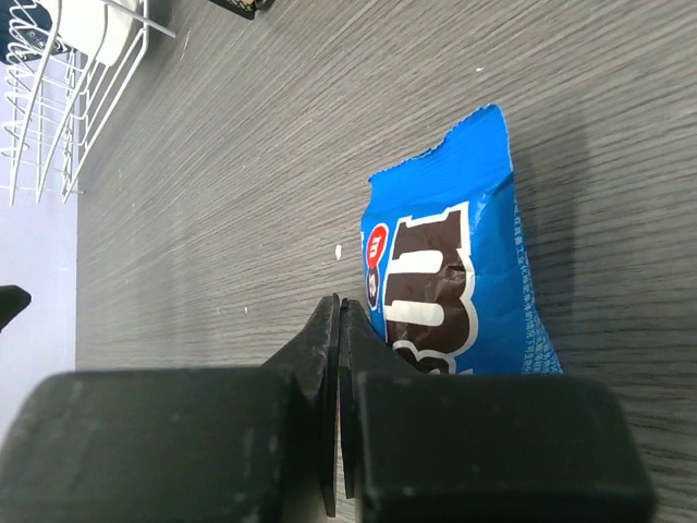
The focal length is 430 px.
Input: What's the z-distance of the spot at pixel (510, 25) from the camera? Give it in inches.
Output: 5 in
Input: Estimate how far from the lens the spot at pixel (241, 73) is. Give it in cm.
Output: 24 cm
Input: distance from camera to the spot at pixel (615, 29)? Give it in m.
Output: 0.10 m
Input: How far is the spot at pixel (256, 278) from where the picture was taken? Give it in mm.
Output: 219 mm
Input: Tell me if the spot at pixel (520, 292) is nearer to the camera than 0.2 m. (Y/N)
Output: Y
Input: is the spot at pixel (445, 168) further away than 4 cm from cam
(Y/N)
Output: Y
